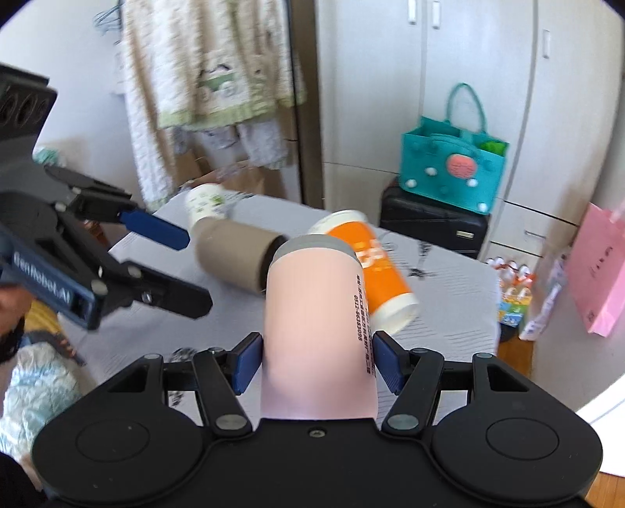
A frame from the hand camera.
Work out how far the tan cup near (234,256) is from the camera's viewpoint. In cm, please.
31.6 cm
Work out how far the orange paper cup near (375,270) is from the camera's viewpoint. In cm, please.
29.1 cm
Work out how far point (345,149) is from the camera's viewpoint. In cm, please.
100.0 cm
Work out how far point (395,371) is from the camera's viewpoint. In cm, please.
10.1 cm
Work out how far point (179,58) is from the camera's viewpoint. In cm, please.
53.2 cm
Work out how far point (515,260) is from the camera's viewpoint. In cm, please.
98.4 cm
